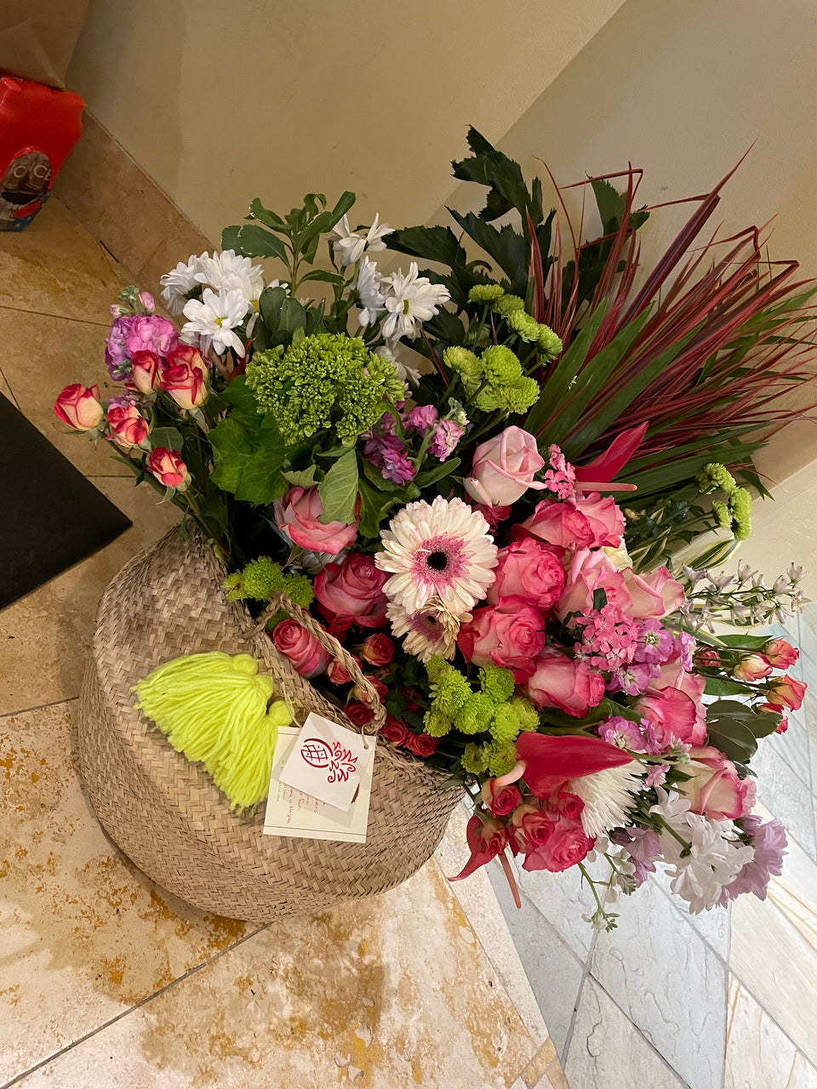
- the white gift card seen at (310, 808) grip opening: 0.089 meters
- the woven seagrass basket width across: 0.342 meters
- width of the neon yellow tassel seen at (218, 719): 0.096 meters
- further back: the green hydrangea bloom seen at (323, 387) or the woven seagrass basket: The woven seagrass basket
